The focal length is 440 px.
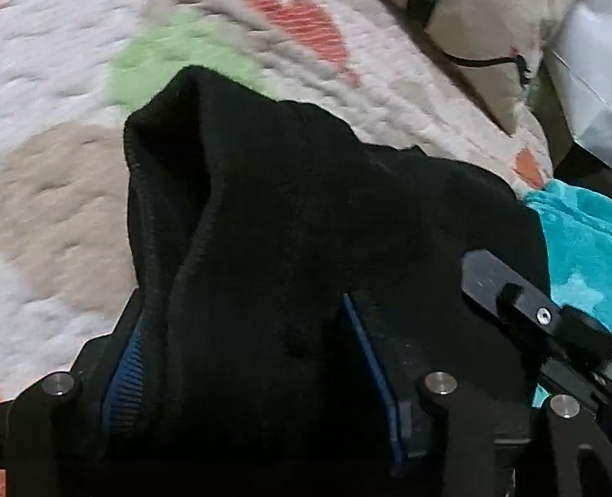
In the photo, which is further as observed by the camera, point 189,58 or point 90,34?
point 189,58

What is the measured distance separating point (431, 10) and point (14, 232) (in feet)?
1.236

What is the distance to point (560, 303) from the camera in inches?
13.98

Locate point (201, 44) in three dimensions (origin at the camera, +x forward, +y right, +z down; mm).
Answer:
(212, -55, -110)

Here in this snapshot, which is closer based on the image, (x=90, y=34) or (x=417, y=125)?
(x=90, y=34)

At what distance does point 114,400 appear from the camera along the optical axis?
2.93 inches

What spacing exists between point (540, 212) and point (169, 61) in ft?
1.219

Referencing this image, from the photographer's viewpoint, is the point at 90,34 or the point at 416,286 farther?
the point at 90,34

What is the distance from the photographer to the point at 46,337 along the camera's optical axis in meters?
0.131

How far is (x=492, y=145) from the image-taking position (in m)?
0.431

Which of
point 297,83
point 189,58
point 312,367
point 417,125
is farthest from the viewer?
point 417,125

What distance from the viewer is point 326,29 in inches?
11.54

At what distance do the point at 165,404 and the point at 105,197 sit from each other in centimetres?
10.2

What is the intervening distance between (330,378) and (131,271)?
89 mm

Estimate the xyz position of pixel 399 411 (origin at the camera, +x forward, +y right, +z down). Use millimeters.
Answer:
(78, 18, 31)

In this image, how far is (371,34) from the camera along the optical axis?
33.4 centimetres

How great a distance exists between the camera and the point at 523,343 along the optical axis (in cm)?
14.5

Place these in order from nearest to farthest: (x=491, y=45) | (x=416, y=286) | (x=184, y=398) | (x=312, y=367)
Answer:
(x=184, y=398), (x=312, y=367), (x=416, y=286), (x=491, y=45)

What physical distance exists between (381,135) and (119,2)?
0.629ft

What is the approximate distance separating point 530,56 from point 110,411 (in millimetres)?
493

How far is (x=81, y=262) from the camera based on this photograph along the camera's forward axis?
5.73 inches

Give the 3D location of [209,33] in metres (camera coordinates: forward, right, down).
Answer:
(0.217, -0.052, -0.119)

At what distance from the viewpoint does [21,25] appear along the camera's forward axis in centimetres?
15.1
